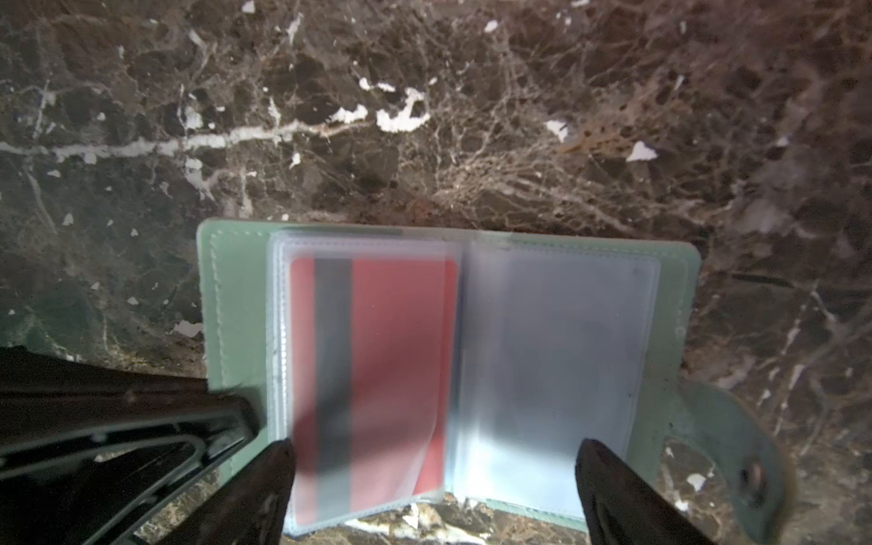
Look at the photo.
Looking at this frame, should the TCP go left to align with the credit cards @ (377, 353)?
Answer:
Yes.
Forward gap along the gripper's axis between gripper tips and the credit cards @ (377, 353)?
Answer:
1.7 centimetres.
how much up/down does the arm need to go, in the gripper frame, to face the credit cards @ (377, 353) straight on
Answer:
Up 2.4 centimetres.
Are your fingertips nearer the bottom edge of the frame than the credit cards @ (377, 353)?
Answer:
Yes.
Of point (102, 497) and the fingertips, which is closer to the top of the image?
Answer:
The fingertips.
